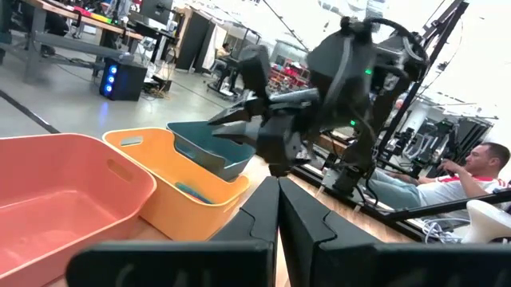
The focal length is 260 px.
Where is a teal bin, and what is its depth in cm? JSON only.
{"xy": [217, 162], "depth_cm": 45.8}
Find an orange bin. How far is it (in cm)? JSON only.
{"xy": [187, 218], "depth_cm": 31.2}
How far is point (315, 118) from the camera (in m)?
0.324
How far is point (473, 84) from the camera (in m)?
3.837
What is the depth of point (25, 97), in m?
2.395
